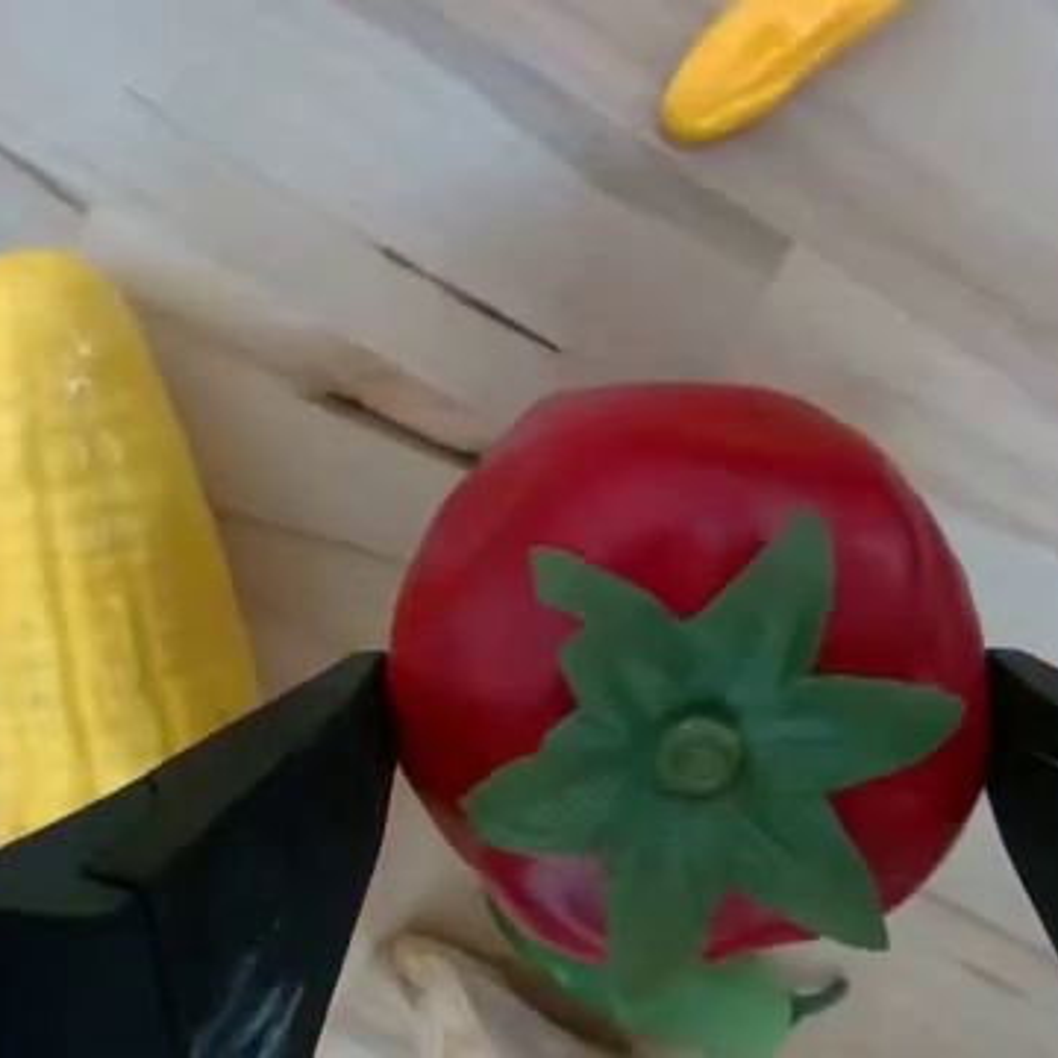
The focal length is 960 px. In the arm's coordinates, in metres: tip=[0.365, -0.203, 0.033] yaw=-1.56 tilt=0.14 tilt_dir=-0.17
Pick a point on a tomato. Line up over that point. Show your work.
Tomato: at (671, 674)
Going straight down, the gripper lands at: (689, 698)
Offset right in the image ≈ -0.004 m
Offset up in the image ≈ 0.012 m
Image right, in the arm's axes = (cos(yaw), sin(yaw)) = (cos(-1.56), sin(-1.56)) = (0.011, -1.000)
Image up, in the arm's axes = (-sin(yaw), cos(yaw)) = (1.000, 0.011)
Move = offset right * image right + offset up * image up = -0.004 * (0.011, -1.000) + 0.012 * (1.000, 0.011) = (0.012, 0.004) m
Target = tip + move = (0.365, -0.203) + (0.012, 0.004) = (0.377, -0.199) m
Distance to move = sqrt(0.012^2 + 0.004^2) = 0.013 m
Lined up before the move (within 0.02 m)? 0.013 < 0.02, so yes
